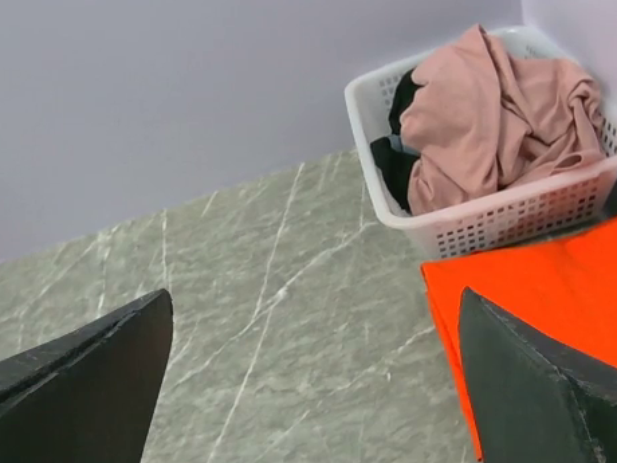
### Estimate, in the real 3D scene, the distance from point [353, 403] to point [565, 384]. (Unit: centimetres)
43.7 centimeters

### Does point [113, 69] lie farther from the camera than point [353, 403]?
Yes

### I'd like to know how much farther point [227, 93] is than point [565, 384] from where the camera is. (Unit: centimetres)
68.8 centimeters

### Can you tell how far point [593, 62] is from the camera? (Unit: centimetres)
55.4 centimeters

